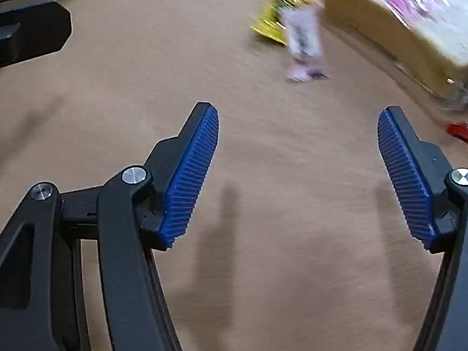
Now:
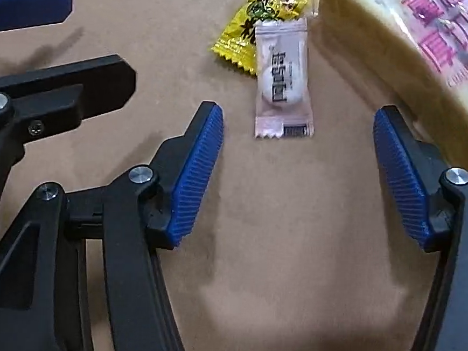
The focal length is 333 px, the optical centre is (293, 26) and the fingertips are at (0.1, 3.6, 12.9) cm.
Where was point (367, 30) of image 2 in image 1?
[354, 3]
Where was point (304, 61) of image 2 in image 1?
[317, 32]
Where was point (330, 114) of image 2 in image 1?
[339, 63]
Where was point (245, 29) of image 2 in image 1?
[275, 17]
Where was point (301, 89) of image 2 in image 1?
[318, 48]
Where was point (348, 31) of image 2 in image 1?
[343, 9]
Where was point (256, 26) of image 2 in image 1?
[282, 14]
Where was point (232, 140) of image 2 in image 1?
[274, 85]
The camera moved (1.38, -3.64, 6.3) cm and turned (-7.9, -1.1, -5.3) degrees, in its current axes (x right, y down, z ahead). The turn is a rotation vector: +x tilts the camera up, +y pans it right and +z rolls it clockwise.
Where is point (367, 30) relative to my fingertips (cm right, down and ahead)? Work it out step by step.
In image 1: (354, 3)
Lens distortion: small
Corrected for the turn = (354, 3) rotated by (7.9, 1.1, 5.3) degrees = (366, -38)
Parallax in y = -38 − 30 = -68 px
Pixels from centre = -38 − 26 = -64 px
Depth = (focal length × move down − pixels from centre × move ahead) ÷ parallax = (333 × (-3.64) − (-64) × 6.3) ÷ (-68) = (-1212.12 − (-403.2)) ÷ (-68) = -808.92 ÷ (-68) = 11.9 cm
Right of the camera = (x − centre x) × depth ÷ focal length = (367 − 293) × 11.9 ÷ 333 = 2.6 cm
Down from the camera = (y − centre y) × depth ÷ focal length = (30 − 26) × 11.9 ÷ 333 = 0.1 cm
From the fingertips = (right, down, depth) − fingertips = (2.6, 0.1, 11.9) − (0.1, 3.6, 12.9) = (2.5, -3.5, -1.0) cm
Would the fingertips close on that exact spot? no
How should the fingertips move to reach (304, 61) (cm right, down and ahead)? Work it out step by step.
In image 1: (317, 32)
Lens distortion: small
Corrected for the turn = (317, 32) rotated by (7.9, 1.1, 5.3) degrees = (325, -12)
Parallax in y = -12 − 61 = -73 px
Pixels from centre = -12 − 26 = -38 px
Depth = (focal length × move down − pixels from centre × move ahead) ÷ parallax = (333 × (-3.64) − (-38) × 6.3) ÷ (-73) = (-1212.12 − (-239.4)) ÷ (-73) = -972.72 ÷ (-73) = 13.3 cm
Right of the camera = (x − centre x) × depth ÷ focal length = (304 − 293) × 13.3 ÷ 333 = 0.4 cm
Down from the camera = (y − centre y) × depth ÷ focal length = (61 − 26) × 13.3 ÷ 333 = 1.4 cm
From the fingertips = (right, down, depth) − fingertips = (0.4, 1.4, 13.3) − (0.1, 3.6, 12.9) = (0.3, -2.2, 0.4) cm
Would the fingertips close on that exact spot? no
